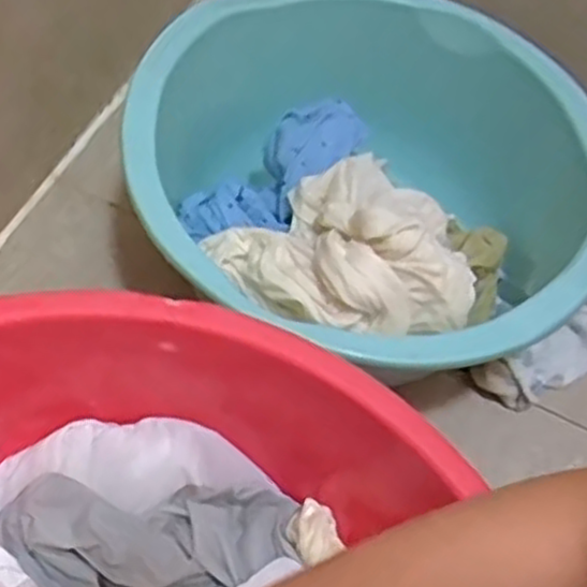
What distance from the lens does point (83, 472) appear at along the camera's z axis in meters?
0.52

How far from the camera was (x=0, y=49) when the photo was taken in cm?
62.8

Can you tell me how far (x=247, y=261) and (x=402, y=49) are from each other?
272mm

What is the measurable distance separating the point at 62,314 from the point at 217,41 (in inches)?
13.03

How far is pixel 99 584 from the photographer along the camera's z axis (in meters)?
0.51

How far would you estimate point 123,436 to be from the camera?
1.737 ft

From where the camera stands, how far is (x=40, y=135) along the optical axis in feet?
2.37

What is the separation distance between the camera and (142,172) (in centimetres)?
58.9

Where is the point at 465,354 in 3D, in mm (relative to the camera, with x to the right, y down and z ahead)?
(112, 43, 547)

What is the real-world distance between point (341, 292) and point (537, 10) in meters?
0.46

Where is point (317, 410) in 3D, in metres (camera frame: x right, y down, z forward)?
(0.015, 0.082, 0.556)

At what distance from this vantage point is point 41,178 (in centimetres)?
75.2

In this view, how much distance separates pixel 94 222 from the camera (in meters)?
0.76

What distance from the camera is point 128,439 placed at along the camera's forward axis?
53.0cm

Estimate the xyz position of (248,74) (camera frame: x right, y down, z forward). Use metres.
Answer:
(-0.043, -0.187, 0.744)

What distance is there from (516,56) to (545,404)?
29.1cm

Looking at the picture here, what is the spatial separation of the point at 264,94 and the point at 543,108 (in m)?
0.24
